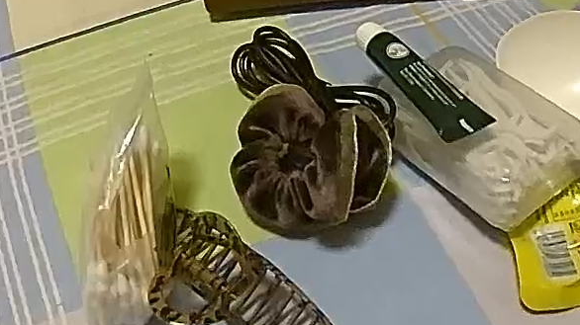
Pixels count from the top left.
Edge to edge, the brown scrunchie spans 2.4 inches.
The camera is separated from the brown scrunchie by 11.3 inches.
